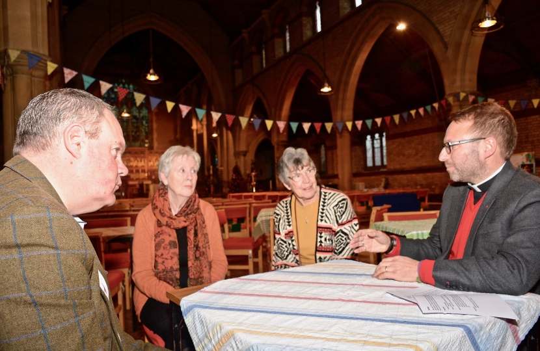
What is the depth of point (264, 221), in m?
3.97
